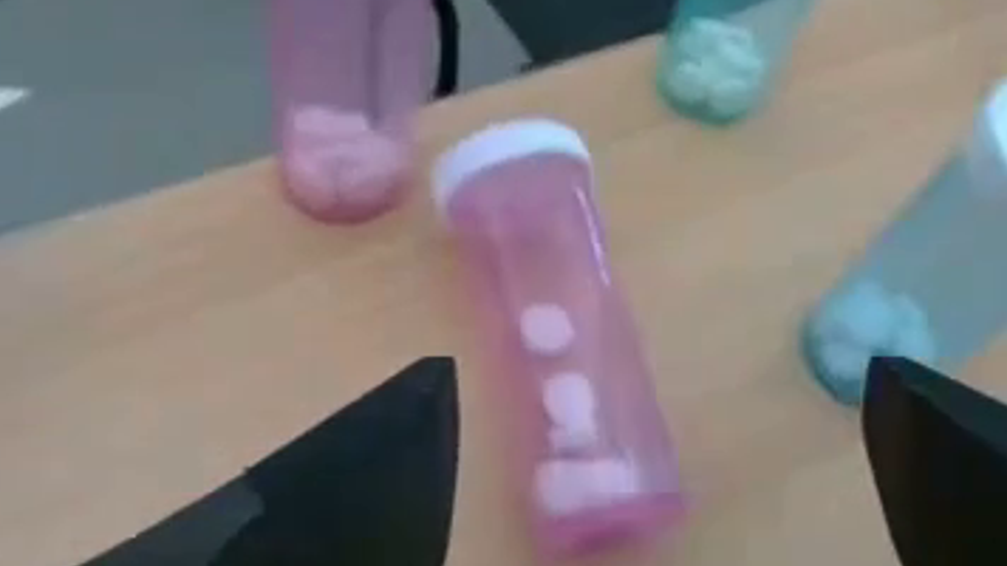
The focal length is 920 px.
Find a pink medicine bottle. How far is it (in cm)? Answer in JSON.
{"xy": [513, 176], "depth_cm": 15.6}
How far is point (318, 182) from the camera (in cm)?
14.8
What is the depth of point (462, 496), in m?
0.135
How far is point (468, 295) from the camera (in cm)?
15.3
